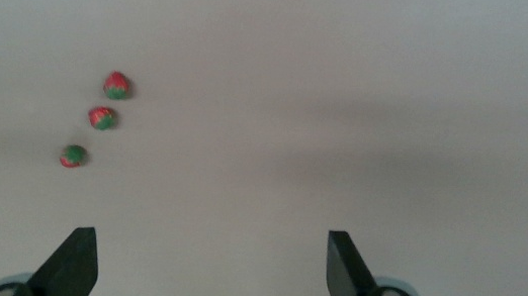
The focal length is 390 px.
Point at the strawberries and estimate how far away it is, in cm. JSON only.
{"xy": [115, 84], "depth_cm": 53.8}
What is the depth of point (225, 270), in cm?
62.3
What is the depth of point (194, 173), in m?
0.585
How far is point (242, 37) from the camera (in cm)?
53.9
